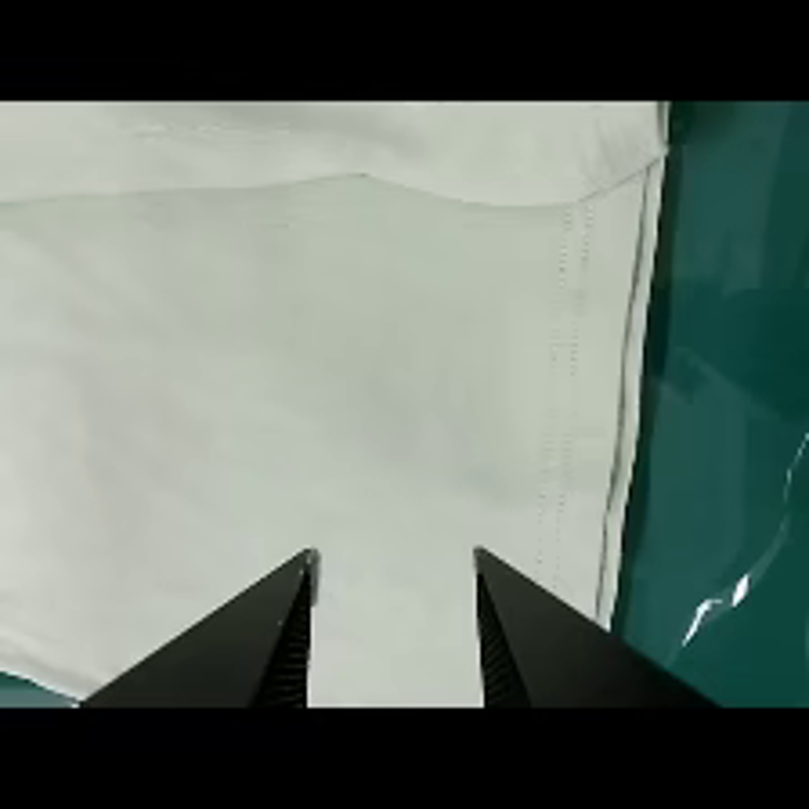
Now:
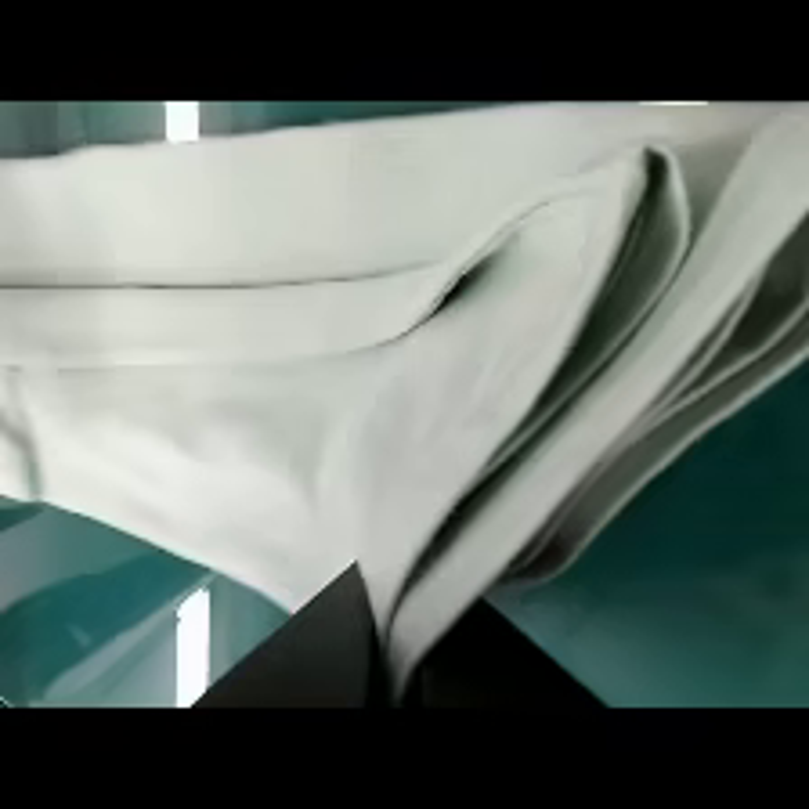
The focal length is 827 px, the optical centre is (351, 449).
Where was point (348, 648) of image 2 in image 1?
on the gripper
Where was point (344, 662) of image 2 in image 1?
on the gripper
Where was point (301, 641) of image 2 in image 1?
on the gripper
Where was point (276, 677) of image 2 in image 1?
on the gripper
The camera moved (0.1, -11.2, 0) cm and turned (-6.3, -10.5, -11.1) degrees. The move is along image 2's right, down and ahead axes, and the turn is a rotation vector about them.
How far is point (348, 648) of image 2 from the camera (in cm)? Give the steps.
Match in image 1: it moves with the camera, so can't triangulate
Estimated depth ≈ 12.1 cm
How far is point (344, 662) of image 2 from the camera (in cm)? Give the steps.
Match in image 1: it moves with the camera, so can't triangulate
Estimated depth ≈ 11.7 cm
